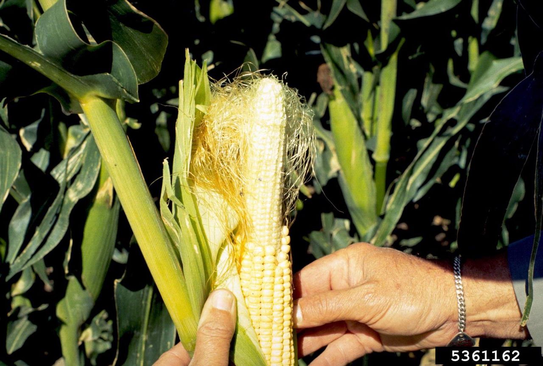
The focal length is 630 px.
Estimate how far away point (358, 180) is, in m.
0.544
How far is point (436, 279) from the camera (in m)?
0.449
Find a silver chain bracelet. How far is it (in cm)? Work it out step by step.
Position in the image: (462, 309)
Edges: (457, 256), (462, 346)
Apparent size = √((462 - 457)² + (346 - 256)²) = 90 px
Physical size ≈ 6.5 cm
Depth = focal length · physical size / apparent size = 630 · 6.5 / 90 = 45.5 cm
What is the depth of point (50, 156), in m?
0.502
